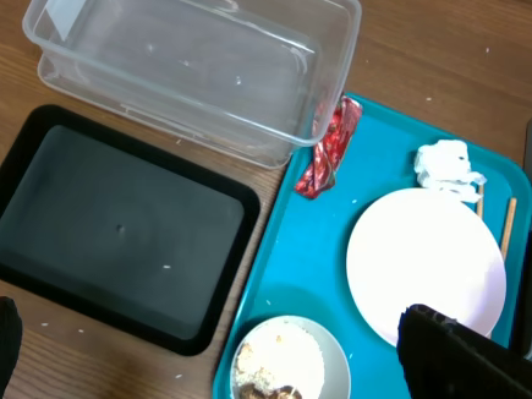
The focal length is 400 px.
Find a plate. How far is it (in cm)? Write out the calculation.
Pixel: (423, 253)
Edge pixels: (348, 272), (500, 256)
Span in the image = sqrt((500 - 348)**2 + (272 - 256)**2) = 153 px
Actual span ~ 17.8 cm
Distance = focal length * actual span / span in the image = 400 * 17.8 / 153 = 46.5 cm
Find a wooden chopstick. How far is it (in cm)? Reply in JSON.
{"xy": [513, 201], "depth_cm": 49.6}
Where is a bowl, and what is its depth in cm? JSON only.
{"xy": [334, 378], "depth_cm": 40.5}
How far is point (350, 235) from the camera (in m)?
0.453
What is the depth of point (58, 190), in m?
0.442
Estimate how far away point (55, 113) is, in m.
0.458
